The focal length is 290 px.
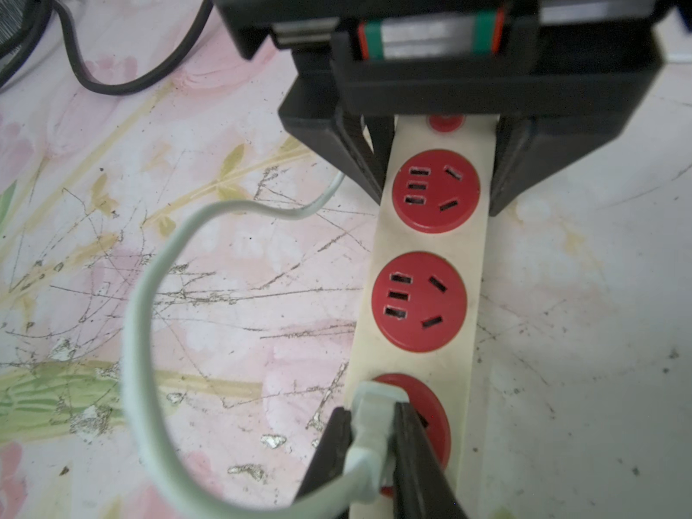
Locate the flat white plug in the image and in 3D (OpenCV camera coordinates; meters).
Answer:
(376, 400), at (0.010, 0.042, 0.094)

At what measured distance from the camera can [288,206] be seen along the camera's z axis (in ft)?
0.617

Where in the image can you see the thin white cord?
(137, 315)

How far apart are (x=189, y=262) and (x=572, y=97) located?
208 mm

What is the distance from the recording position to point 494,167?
4.97 inches

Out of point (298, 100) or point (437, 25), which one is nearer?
point (437, 25)

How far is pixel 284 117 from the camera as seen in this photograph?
9.4cm

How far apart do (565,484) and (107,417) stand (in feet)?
0.784

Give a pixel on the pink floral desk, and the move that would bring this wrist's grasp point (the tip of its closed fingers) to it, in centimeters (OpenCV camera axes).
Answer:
(227, 292), offset (-8.0, -3.1, 8.8)

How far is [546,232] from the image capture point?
135 mm

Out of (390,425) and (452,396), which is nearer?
(390,425)

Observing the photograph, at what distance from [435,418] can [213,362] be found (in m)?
0.128

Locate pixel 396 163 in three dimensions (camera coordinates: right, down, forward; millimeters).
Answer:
(24, -42, 136)

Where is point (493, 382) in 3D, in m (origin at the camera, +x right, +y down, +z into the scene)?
(0.067, 0.051, 0.126)

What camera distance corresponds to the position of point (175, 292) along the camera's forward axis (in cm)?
19.5

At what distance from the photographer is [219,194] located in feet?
0.678

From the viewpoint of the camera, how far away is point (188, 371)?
0.579 ft

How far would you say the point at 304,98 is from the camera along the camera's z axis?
0.094m

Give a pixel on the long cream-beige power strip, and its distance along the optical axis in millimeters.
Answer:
(430, 243), 122 millimeters
